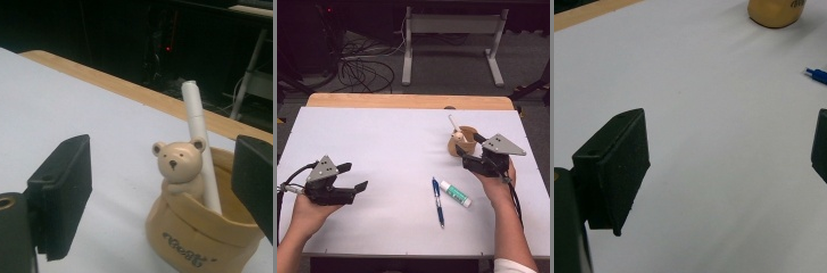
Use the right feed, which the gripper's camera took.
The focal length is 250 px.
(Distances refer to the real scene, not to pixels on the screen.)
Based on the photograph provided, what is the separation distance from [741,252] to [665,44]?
10.21 inches

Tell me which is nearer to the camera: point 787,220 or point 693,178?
point 787,220

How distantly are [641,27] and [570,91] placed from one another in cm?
14.4

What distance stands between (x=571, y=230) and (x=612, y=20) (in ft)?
1.21

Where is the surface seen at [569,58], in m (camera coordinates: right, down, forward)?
(-0.143, -0.093, 0.305)

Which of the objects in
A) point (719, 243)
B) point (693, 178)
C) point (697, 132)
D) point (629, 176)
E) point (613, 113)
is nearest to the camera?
point (629, 176)

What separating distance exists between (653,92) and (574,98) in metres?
0.08

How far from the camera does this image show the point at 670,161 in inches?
8.05

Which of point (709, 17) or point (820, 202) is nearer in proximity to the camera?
point (820, 202)

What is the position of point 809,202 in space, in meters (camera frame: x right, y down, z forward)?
(0.088, 0.049, 0.176)

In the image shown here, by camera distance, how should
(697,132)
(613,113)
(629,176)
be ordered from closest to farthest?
1. (629,176)
2. (697,132)
3. (613,113)

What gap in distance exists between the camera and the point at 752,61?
0.955 ft

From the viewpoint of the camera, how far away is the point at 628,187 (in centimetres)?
8.9

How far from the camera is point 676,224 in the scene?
0.17m

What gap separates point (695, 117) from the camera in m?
0.23

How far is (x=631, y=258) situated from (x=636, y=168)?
0.09m

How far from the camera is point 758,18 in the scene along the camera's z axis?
1.111 feet

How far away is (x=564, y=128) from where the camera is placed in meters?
0.23

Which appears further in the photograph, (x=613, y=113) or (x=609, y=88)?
(x=609, y=88)

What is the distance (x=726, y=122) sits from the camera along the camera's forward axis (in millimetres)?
230

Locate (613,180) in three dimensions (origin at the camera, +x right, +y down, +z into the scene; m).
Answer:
(-0.023, 0.014, 0.078)

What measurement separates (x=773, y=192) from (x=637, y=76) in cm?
19.0

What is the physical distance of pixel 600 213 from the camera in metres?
0.08
